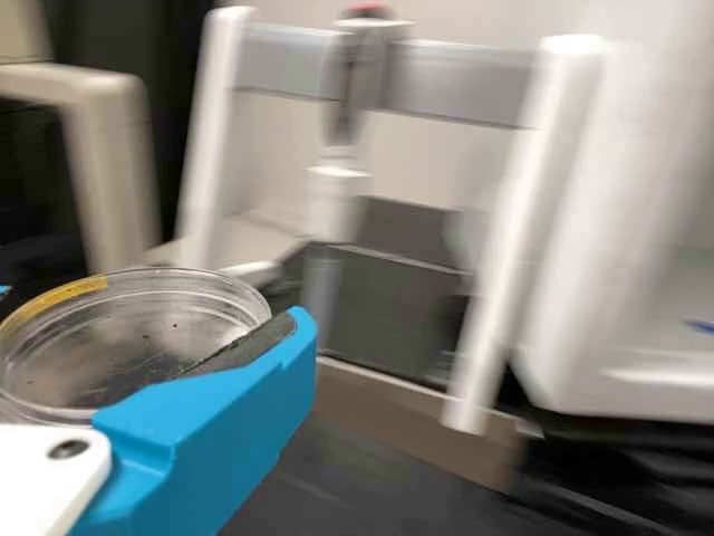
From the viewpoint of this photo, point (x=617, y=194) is 0.289 metres away.
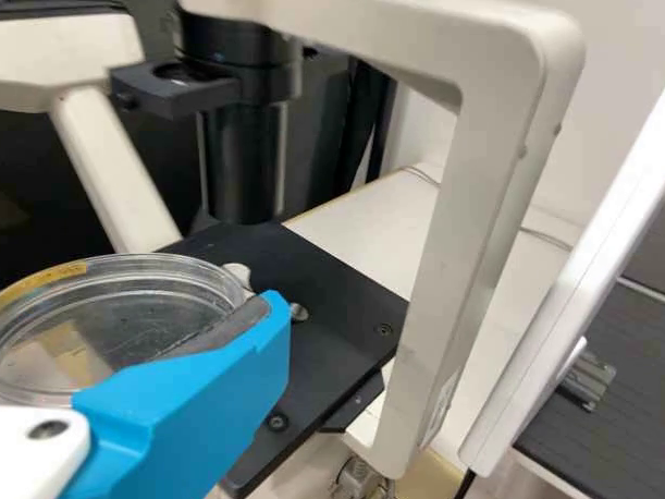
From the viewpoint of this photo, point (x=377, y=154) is 1.071 metres away.
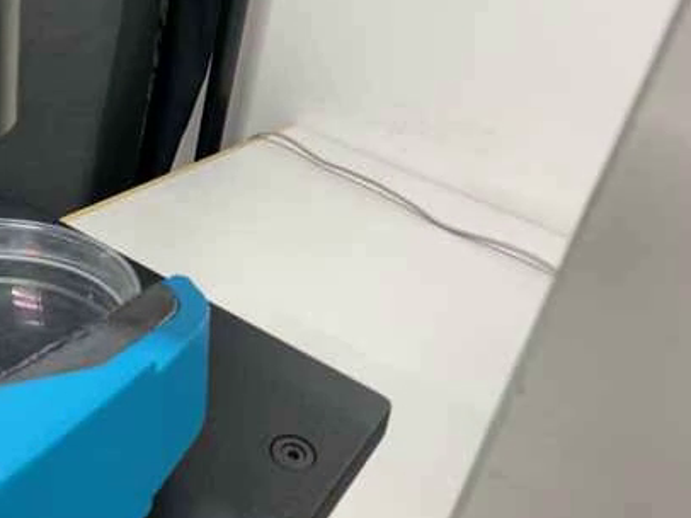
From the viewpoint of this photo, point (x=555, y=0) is 0.743 metres away.
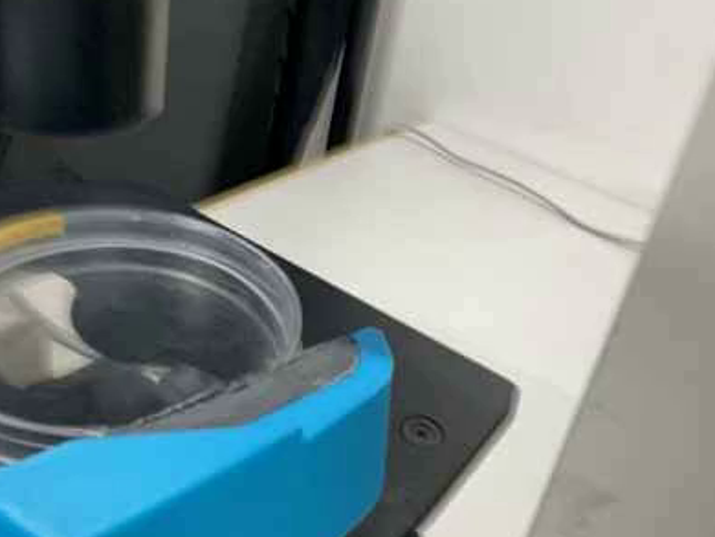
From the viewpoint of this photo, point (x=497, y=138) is 0.893 metres away.
